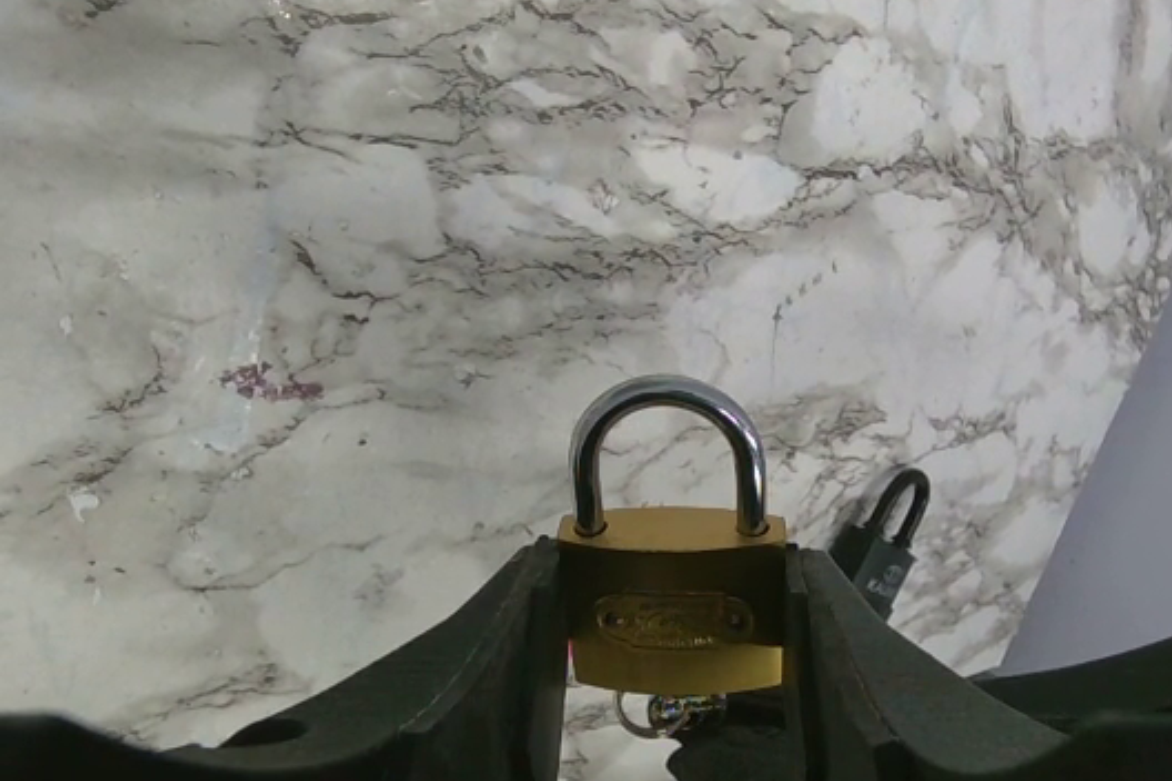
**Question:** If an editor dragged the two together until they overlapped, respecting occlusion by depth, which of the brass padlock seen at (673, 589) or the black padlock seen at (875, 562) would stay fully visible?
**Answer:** The brass padlock.

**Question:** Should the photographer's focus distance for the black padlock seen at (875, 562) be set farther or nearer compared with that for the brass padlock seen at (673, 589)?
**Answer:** Farther.

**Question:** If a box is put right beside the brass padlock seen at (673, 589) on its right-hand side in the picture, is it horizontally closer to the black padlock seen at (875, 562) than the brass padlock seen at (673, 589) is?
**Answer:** Yes.

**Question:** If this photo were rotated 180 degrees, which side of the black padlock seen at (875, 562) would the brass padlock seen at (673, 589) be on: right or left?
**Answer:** Right.

